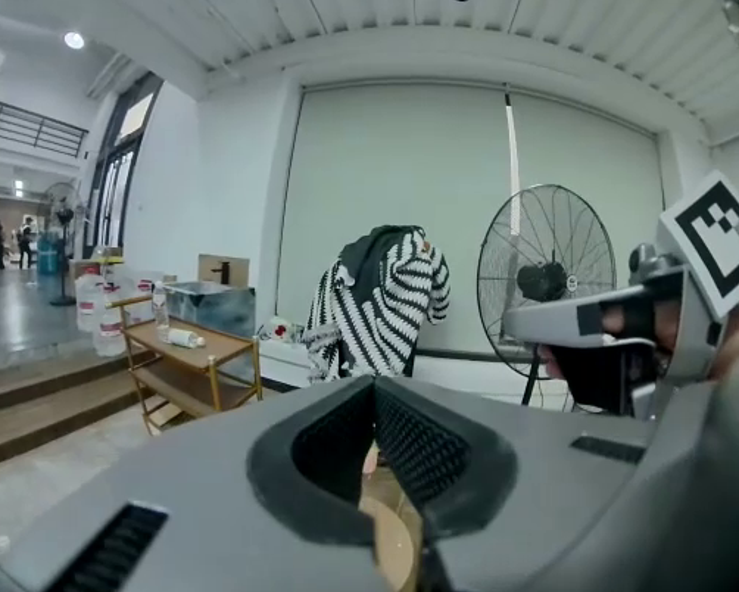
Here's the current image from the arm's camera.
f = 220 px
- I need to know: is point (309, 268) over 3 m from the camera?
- no
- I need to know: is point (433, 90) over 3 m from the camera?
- no
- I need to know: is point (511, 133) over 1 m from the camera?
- yes
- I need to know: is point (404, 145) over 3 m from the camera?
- no
